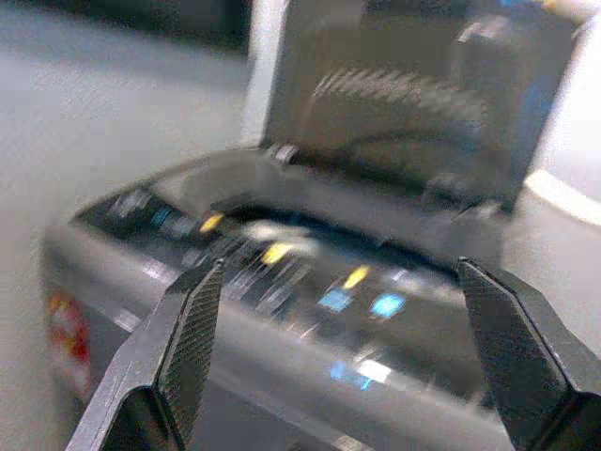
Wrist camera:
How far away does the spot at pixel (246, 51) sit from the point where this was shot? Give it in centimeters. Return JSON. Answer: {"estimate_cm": 79.6}
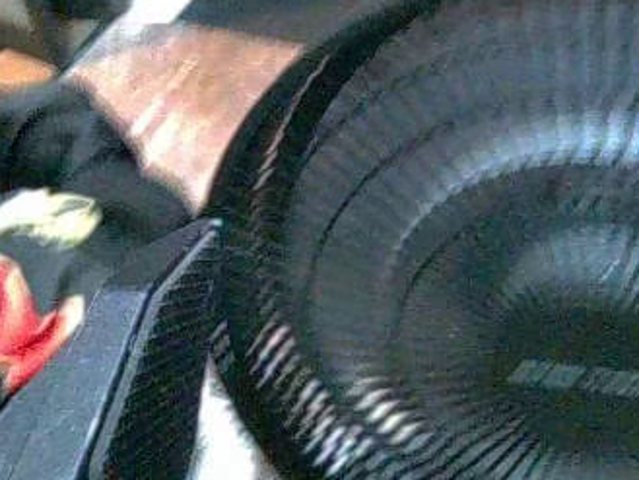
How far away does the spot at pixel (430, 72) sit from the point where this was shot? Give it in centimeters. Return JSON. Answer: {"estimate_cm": 26.8}
